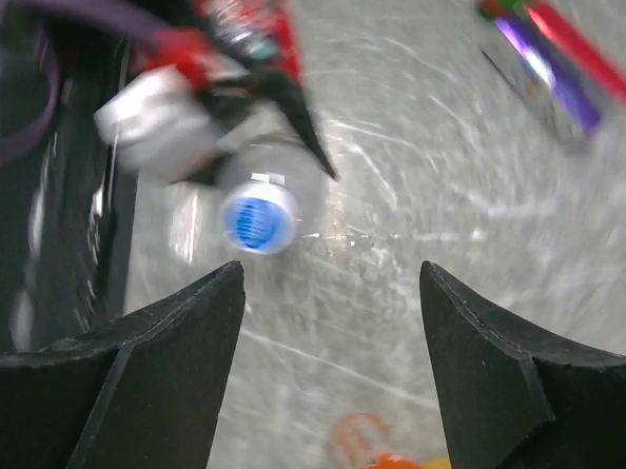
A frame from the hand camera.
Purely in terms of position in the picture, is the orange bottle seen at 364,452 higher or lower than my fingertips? Lower
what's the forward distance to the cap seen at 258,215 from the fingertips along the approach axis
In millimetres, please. 41 mm
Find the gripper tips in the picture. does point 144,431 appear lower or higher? Lower
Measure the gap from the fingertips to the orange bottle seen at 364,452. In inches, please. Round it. 10 in
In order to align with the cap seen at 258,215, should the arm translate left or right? Left
